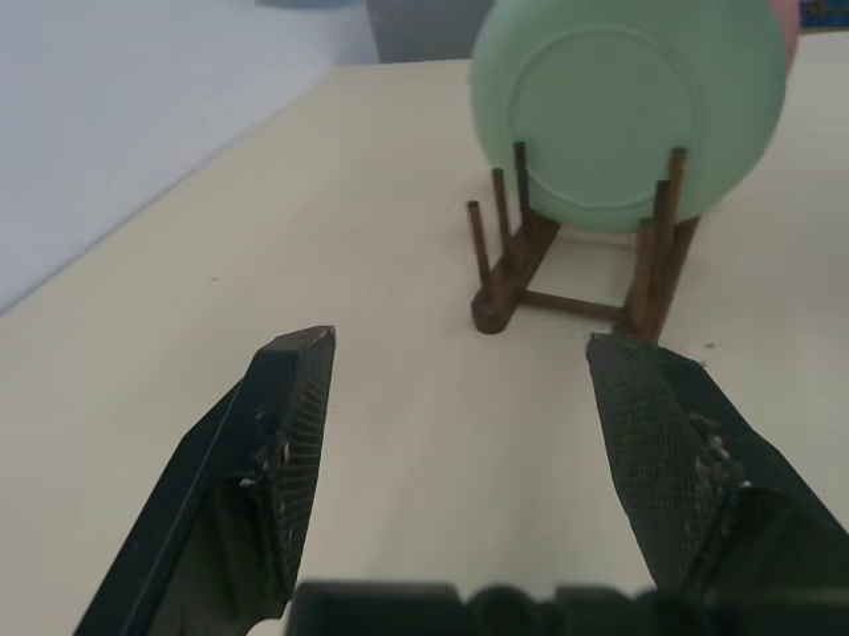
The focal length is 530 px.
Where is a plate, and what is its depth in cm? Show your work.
Pixel: (605, 85)
Edge pixels: (474, 115), (779, 115)
Span in pixels = 779 - 474 = 305 px
Real span ≈ 15.7 cm
Distance = focal length · real span / span in pixels = 530 · 15.7 / 305 = 27.3 cm
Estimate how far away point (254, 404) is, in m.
0.069
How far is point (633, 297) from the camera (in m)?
0.302
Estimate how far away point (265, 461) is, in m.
0.062
